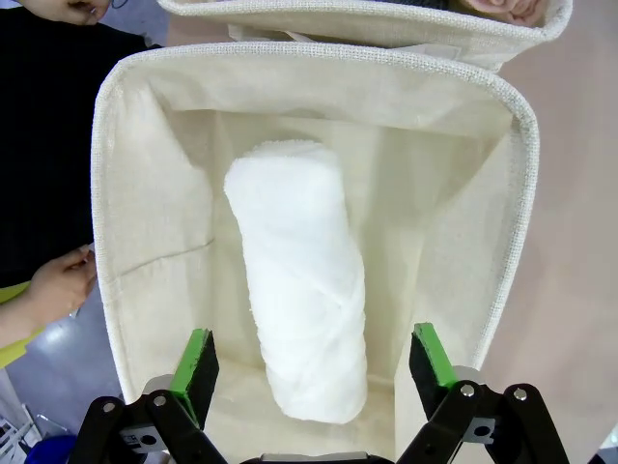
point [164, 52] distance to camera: 5 in
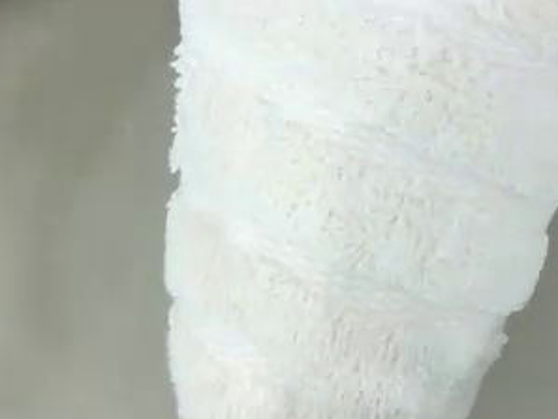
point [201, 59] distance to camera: 4 in
